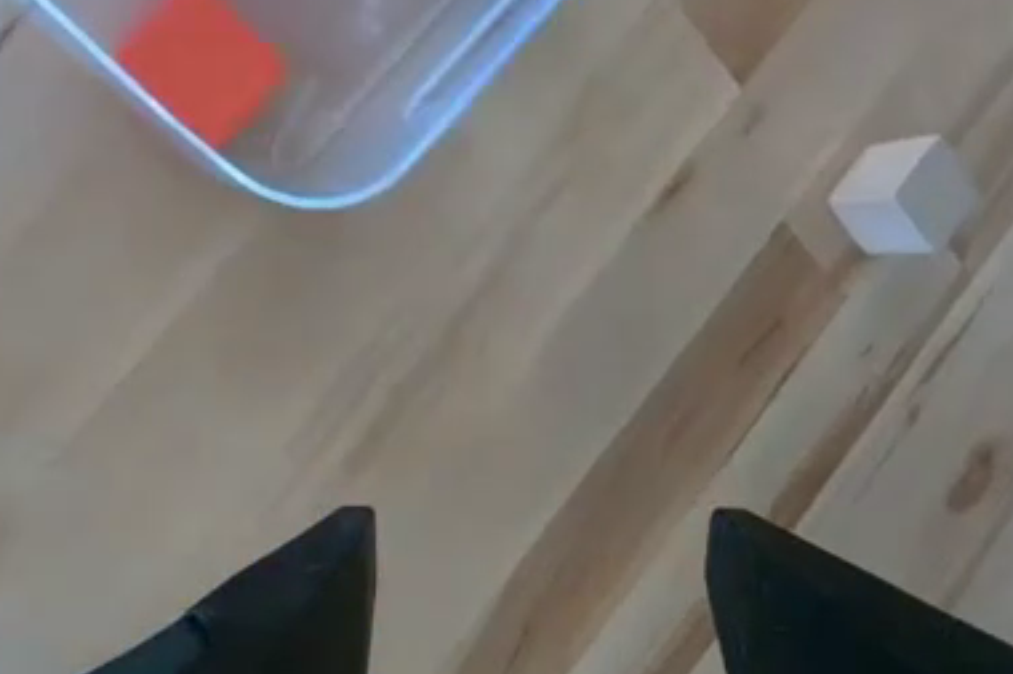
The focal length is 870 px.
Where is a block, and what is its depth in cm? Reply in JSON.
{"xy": [907, 198], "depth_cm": 29.4}
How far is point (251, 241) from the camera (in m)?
0.245
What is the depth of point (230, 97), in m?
0.207
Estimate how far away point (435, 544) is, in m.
0.278
